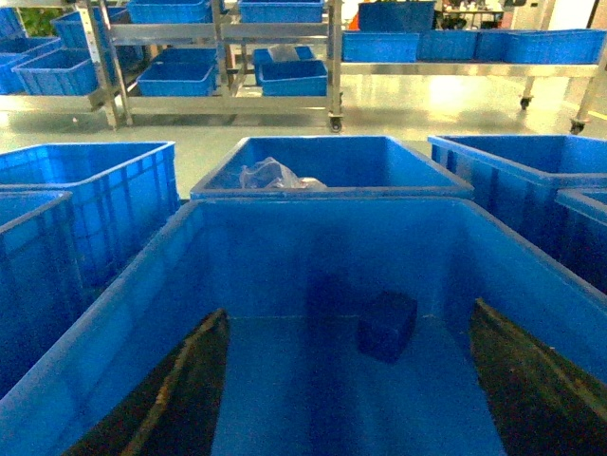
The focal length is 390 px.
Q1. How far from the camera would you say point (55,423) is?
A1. around 0.175 m

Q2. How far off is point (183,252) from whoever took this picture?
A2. around 0.369 m

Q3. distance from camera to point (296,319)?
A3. around 0.479 m

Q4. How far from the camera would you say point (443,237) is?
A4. around 0.444 m

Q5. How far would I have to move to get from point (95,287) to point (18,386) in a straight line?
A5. around 0.425 m

